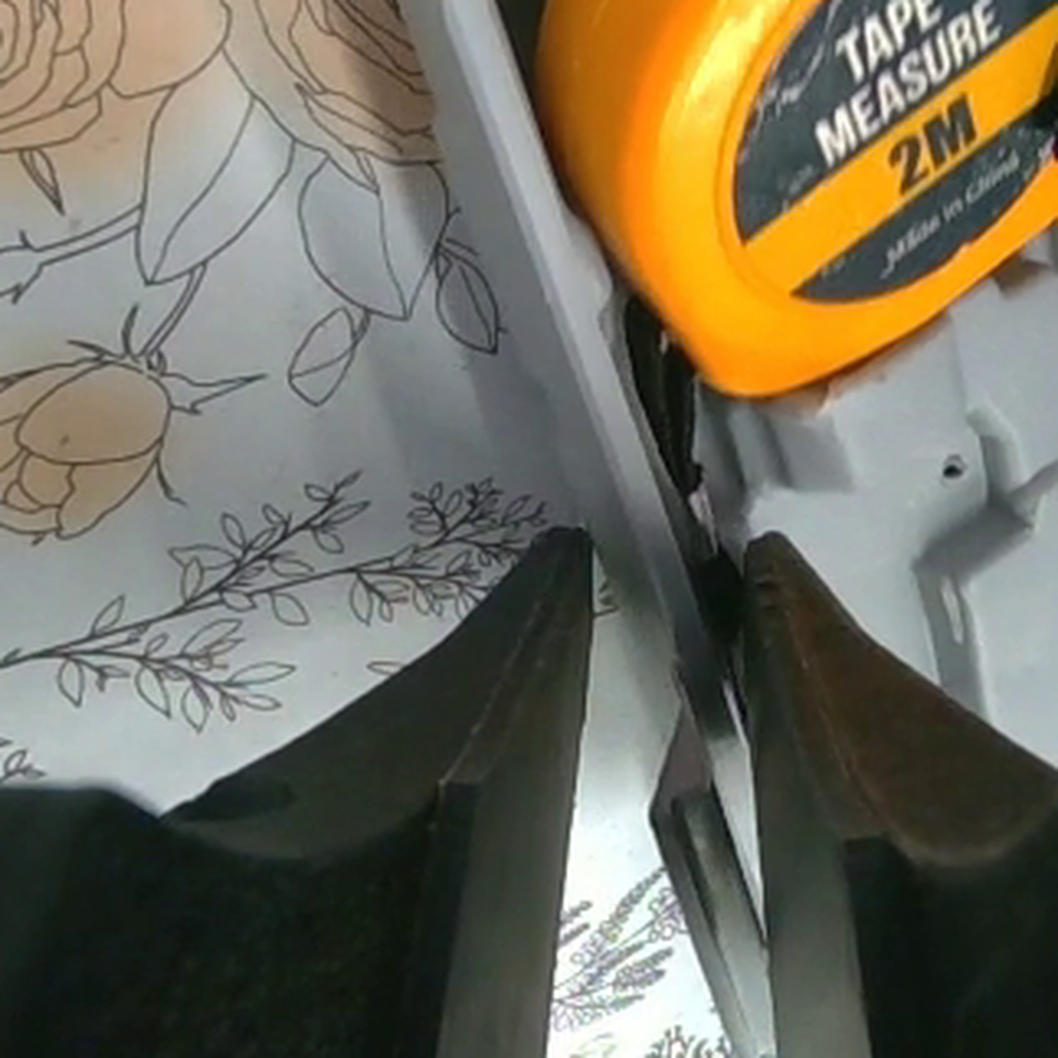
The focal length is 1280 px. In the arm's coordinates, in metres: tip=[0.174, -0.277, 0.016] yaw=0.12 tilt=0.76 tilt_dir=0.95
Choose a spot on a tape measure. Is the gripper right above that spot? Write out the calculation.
Tape measure: at (833, 40)
Where the gripper would land: (626, 534)
Gap right in the image ≈ -0.002 m
Gap up in the image ≈ 0.061 m
Image right, in the arm's axes = (cos(yaw), sin(yaw)) = (cos(0.12), sin(0.12)) = (0.993, 0.120)
Image up, in the arm's axes = (-sin(yaw), cos(yaw)) = (-0.120, 0.993)
Move = gap right × image right + gap up × image up = -0.002 × (0.993, 0.120) + 0.061 × (-0.120, 0.993) = (-0.009, 0.060) m
Target = tip + move = (0.174, -0.277) + (-0.009, 0.060) = (0.165, -0.217) m
Length of the move = √((-0.009)² + 0.060²) = 0.061 m
Lined up (within 0.02 m)? 0.061 ≥ 0.02, so no
